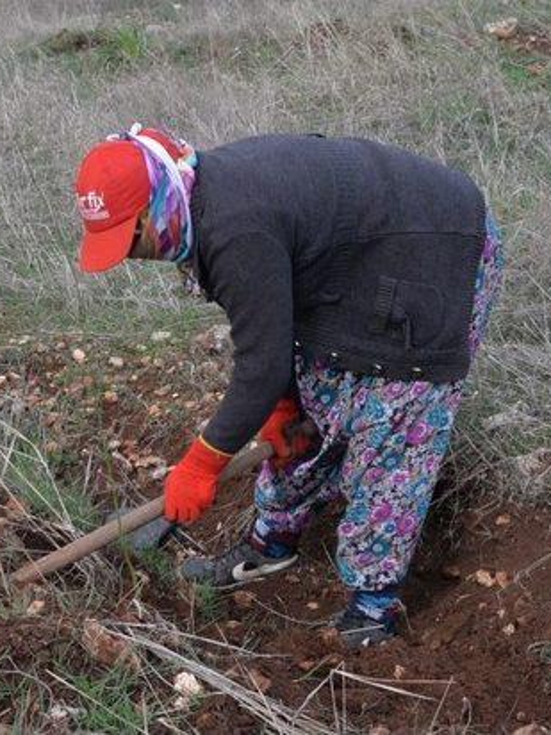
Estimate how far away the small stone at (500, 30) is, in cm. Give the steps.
Edges: (485, 33), (520, 25)
Real size ~ 17.4 cm
Size in the image = sqrt((520 - 485)**2 + (33 - 25)**2) = 36 px
Focal length ~ 1230 px
Distance from the camera = focal length * real size / size in the image = 1230 * 17.4 / 36 = 594.5 cm
